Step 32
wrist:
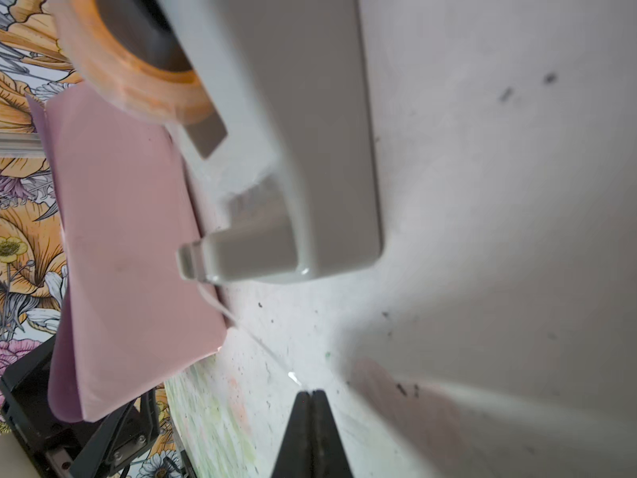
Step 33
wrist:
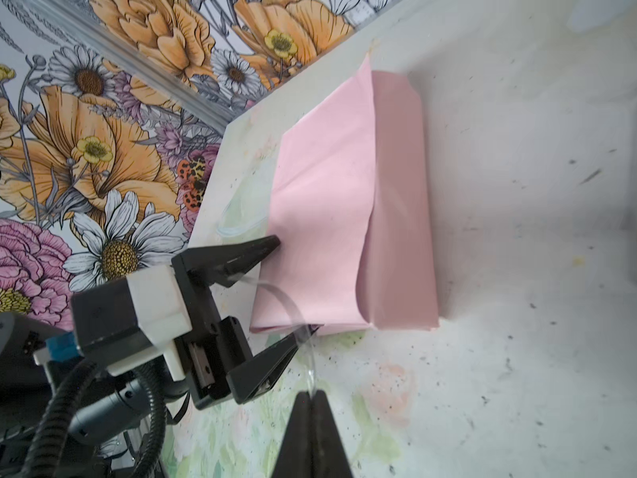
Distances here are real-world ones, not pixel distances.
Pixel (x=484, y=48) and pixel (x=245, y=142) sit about 49.4 cm from each other.
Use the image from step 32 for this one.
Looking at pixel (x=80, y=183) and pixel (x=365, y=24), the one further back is pixel (x=80, y=183).
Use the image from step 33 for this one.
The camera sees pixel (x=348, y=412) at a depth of 22.9 cm.
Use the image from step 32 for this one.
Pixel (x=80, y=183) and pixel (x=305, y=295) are 16.4 cm apart.
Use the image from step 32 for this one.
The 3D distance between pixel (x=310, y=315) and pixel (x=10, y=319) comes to 88.8 cm.
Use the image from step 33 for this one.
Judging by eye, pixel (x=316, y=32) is 48.6 cm from the camera.
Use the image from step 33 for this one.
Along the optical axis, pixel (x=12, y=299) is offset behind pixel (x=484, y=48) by 28.8 cm.
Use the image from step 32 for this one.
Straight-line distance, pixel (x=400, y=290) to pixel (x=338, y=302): 2.8 cm.
